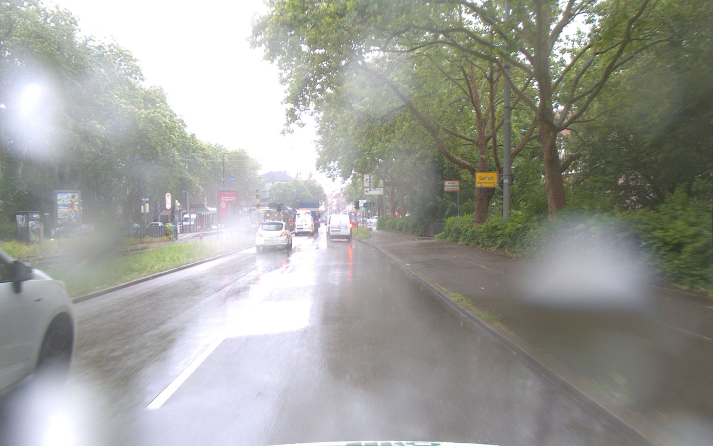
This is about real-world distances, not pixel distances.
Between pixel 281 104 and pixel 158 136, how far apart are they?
4045 centimetres

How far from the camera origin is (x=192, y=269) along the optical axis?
1927 centimetres

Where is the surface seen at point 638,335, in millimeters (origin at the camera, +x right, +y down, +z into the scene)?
(3366, 1348, 7316)

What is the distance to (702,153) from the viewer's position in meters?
33.0

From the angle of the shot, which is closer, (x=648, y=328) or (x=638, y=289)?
(x=648, y=328)

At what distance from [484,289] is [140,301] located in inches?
267

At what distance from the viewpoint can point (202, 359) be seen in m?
6.65

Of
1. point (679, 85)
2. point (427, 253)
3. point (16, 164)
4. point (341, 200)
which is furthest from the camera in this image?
point (16, 164)

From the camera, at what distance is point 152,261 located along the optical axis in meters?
18.3

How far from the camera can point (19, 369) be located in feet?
15.0

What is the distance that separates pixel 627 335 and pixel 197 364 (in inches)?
202

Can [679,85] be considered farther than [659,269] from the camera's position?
Yes

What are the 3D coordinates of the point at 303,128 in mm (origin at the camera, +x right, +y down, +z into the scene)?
(-3109, -4539, 31441)

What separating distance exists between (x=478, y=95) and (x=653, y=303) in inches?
918

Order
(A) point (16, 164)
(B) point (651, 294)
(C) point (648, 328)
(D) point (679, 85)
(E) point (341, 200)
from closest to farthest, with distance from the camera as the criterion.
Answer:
(C) point (648, 328) → (B) point (651, 294) → (D) point (679, 85) → (E) point (341, 200) → (A) point (16, 164)

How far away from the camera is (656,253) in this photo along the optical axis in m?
12.3

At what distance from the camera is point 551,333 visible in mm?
7570

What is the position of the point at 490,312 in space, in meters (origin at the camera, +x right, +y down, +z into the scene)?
(1.96, 1.36, 9.19)

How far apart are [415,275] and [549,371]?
10.8 m

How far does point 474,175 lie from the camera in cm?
2484

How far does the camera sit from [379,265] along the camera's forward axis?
186 feet

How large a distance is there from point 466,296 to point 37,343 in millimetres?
7966
